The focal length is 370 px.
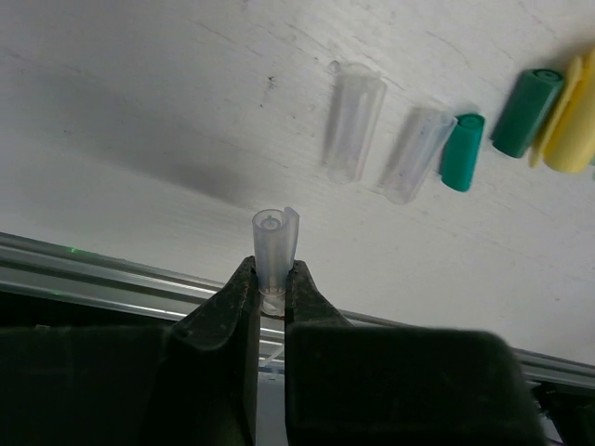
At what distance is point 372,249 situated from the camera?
195 mm

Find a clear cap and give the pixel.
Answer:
(275,243)

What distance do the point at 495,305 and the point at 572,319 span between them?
86 millimetres

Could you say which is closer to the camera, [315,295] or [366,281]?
[315,295]

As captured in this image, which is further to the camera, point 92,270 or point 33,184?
point 92,270

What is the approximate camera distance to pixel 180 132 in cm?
13.3

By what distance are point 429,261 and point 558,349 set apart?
234 millimetres

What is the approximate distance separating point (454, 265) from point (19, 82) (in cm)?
21.9

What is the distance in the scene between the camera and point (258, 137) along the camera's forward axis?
0.450 ft

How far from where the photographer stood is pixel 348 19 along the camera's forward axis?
0.109 m

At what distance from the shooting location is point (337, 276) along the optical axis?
213 millimetres

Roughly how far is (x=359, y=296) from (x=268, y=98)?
0.148 m

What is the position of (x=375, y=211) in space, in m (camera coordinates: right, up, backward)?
(0.040, 0.007, -0.173)

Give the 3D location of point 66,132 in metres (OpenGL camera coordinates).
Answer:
(-0.080, 0.034, -0.129)

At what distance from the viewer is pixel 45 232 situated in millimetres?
165

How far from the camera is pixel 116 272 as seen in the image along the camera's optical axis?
0.654ft

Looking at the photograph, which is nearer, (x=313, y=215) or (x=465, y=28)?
(x=465, y=28)

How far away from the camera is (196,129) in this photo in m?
0.132
